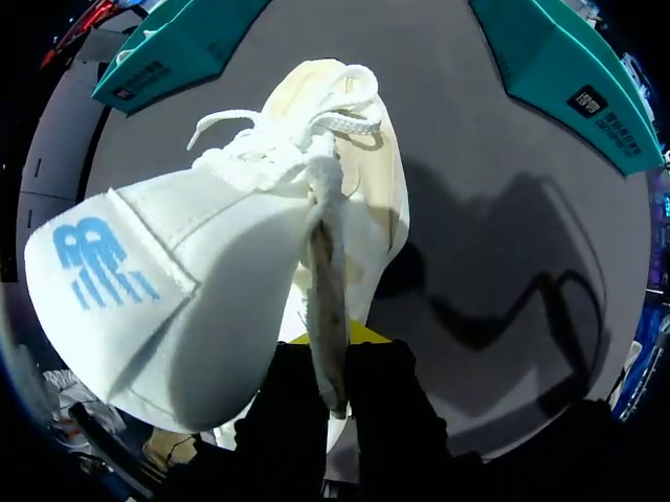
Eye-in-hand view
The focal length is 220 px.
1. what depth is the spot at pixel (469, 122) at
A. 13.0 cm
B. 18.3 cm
B
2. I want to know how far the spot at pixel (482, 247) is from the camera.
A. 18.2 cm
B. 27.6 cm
A
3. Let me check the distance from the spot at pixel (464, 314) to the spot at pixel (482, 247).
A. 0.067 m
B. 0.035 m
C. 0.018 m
A
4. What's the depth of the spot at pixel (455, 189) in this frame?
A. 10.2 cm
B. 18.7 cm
B
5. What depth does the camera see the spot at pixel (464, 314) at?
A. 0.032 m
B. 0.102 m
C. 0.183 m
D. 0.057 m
C
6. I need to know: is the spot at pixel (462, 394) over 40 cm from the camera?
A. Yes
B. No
B
